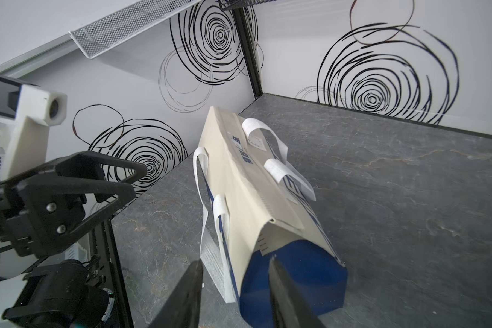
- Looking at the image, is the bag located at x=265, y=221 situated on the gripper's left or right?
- That's right.
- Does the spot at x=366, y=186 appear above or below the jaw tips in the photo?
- In the photo, the spot at x=366, y=186 is above the jaw tips.
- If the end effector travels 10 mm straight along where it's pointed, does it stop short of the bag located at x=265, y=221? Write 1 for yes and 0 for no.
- 1
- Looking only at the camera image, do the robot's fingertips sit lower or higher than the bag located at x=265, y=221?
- In the camera image, the robot's fingertips appear lower than the bag located at x=265, y=221.
